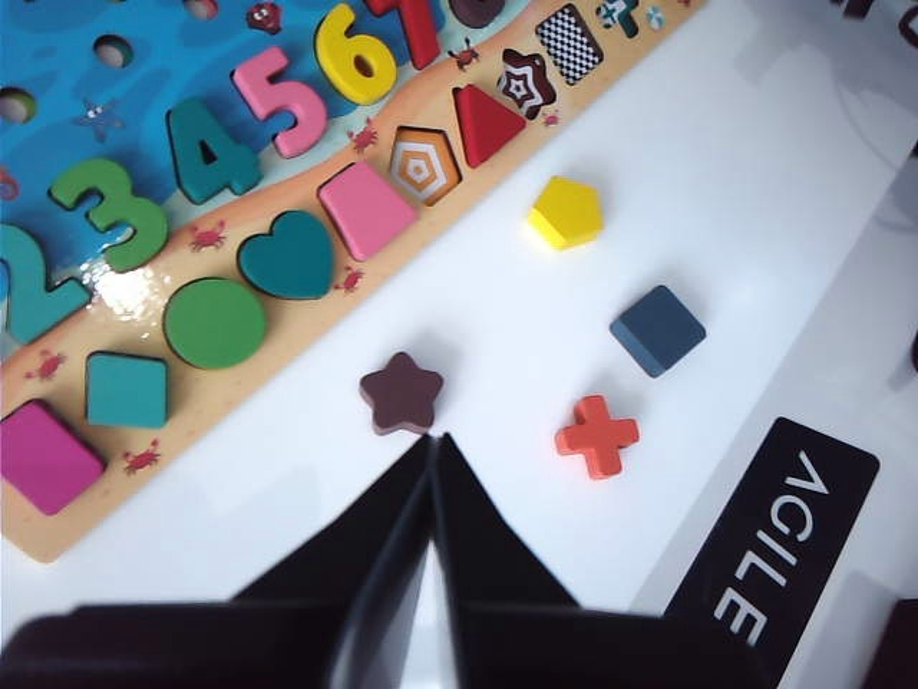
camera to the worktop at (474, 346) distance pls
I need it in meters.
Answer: 0.290
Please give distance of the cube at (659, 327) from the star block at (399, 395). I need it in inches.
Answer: 4.8
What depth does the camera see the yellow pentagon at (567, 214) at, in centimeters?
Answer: 30.6
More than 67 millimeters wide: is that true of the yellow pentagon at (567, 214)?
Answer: No.
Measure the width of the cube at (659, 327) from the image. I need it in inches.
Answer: 1.3
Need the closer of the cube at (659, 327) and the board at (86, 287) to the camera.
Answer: board
